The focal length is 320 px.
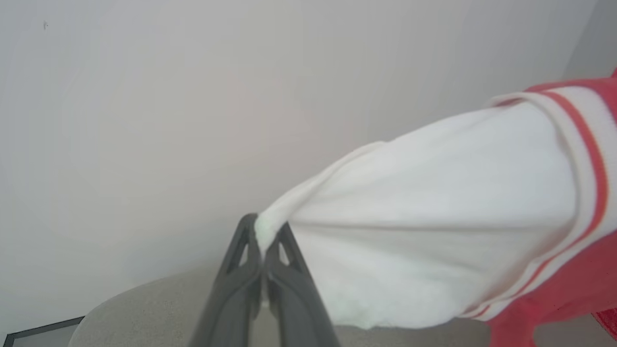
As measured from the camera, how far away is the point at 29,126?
40.3 centimetres

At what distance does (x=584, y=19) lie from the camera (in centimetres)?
53.4

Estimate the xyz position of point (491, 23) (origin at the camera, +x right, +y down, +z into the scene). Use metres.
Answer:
(0.258, -0.213, 0.497)

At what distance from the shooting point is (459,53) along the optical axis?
20.39 inches

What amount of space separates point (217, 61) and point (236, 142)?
0.13m

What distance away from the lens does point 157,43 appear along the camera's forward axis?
1.267 ft

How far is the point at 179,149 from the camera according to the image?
1.625ft

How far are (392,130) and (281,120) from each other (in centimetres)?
20.1

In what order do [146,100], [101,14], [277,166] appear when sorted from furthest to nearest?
[277,166] > [146,100] > [101,14]

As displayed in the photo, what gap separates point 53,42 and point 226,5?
210 mm

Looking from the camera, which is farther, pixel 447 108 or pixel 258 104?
pixel 447 108

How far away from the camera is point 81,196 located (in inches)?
19.70

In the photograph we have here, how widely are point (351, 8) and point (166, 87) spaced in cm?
26.0

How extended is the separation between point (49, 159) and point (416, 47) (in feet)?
1.86

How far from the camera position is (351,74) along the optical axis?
1.612 ft

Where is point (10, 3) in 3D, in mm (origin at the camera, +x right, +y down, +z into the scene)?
(-321, -187, 313)

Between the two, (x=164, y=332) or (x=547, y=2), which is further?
(x=547, y=2)

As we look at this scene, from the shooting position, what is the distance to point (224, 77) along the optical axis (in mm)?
439

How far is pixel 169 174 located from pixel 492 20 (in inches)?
21.09

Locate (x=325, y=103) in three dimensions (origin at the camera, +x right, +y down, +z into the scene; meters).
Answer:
(0.025, -0.107, 0.512)

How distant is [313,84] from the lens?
48.4 cm

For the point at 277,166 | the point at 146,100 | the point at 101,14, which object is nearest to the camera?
the point at 101,14
